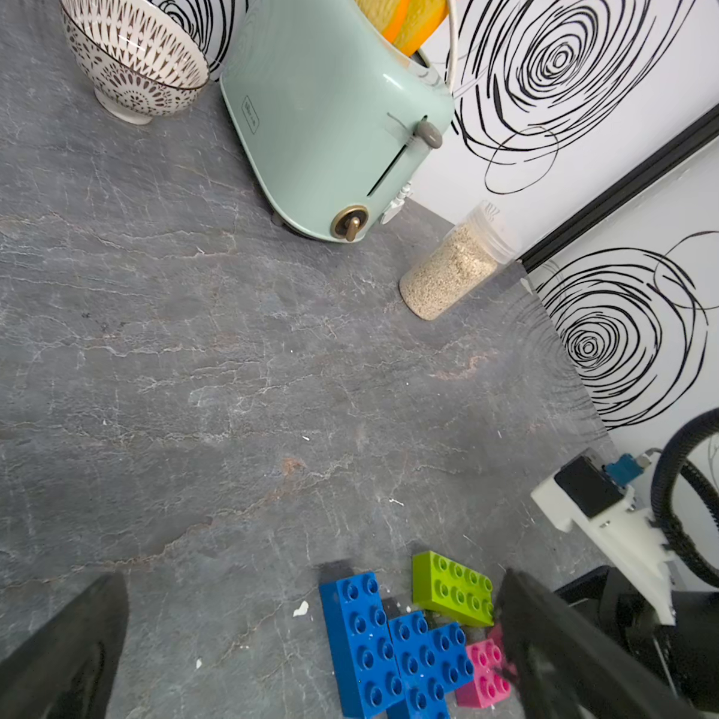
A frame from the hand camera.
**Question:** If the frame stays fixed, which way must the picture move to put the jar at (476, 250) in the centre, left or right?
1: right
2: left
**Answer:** 2: left

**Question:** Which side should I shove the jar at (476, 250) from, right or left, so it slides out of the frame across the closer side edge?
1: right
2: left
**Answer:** 2: left

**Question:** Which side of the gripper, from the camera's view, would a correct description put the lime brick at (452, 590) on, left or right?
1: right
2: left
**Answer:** 1: right

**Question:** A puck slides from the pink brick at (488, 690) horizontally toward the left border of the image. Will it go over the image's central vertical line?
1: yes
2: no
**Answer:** 1: yes

